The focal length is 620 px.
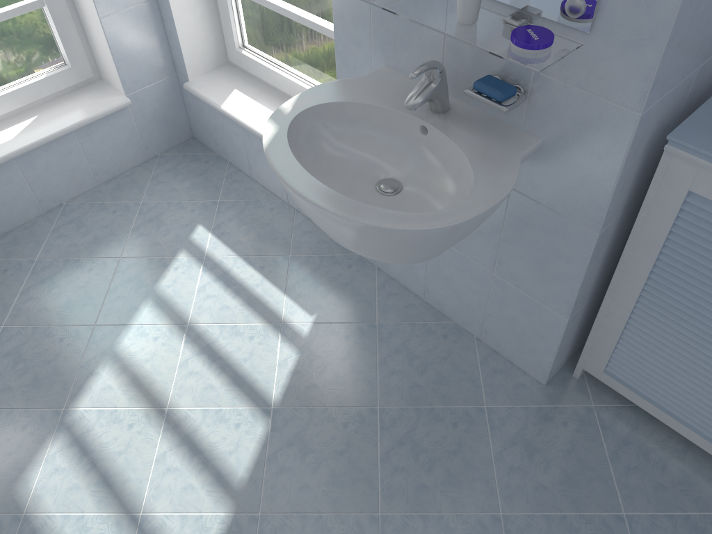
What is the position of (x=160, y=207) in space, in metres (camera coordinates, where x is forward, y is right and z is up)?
(2.61, -0.83, 0.25)

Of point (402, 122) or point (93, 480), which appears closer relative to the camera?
point (402, 122)

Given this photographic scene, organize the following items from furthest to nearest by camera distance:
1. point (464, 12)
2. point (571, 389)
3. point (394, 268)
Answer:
1. point (394, 268)
2. point (571, 389)
3. point (464, 12)

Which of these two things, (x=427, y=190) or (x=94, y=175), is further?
(x=94, y=175)

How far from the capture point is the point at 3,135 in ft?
7.95

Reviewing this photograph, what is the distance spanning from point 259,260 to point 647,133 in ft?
4.84

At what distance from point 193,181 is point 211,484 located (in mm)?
1413

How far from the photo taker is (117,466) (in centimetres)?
182

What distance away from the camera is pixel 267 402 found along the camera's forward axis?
1952 mm

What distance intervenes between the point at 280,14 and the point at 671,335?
1.71 m

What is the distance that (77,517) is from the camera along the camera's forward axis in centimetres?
172

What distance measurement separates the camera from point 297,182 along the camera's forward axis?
1367mm

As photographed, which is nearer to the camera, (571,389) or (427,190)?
(427,190)

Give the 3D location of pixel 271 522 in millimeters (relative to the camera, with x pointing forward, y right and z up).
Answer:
(1695, -232, -702)

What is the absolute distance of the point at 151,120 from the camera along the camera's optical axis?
2747 mm

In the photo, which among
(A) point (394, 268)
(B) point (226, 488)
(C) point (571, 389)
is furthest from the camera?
(A) point (394, 268)

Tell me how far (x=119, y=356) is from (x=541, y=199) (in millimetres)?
1457

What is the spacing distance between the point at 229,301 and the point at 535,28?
56.6 inches

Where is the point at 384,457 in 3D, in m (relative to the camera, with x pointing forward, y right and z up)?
(1.81, 0.08, -0.56)

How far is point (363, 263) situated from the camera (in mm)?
2352

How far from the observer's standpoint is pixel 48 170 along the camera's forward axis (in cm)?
252

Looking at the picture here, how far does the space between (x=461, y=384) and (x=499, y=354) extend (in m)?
0.18

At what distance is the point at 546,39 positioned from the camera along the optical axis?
1.19m
